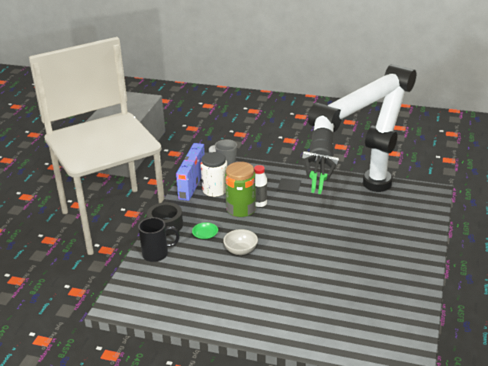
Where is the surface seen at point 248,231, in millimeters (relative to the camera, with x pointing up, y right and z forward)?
(-137, 14, 2060)

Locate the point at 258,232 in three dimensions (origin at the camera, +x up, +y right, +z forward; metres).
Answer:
(-0.145, 0.043, 2.109)

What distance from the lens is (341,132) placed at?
4295 millimetres

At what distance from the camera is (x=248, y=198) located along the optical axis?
2139 mm

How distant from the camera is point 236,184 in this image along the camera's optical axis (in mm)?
2103

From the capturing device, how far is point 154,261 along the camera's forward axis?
6.593 feet

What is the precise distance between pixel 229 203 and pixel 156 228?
0.810ft

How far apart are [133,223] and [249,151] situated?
0.887 m

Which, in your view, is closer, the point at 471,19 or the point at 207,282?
the point at 207,282

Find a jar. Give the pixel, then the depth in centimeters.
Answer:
(213,174), 221.6 centimeters

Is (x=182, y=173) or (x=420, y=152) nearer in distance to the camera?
(x=182, y=173)

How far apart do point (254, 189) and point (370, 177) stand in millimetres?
391

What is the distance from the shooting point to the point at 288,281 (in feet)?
6.329

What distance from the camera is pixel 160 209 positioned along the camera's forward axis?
216.1 centimetres

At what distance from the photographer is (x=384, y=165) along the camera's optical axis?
2237 mm

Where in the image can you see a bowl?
[205, 230]

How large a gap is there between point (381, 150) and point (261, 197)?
0.391 m

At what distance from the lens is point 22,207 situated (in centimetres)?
372.7
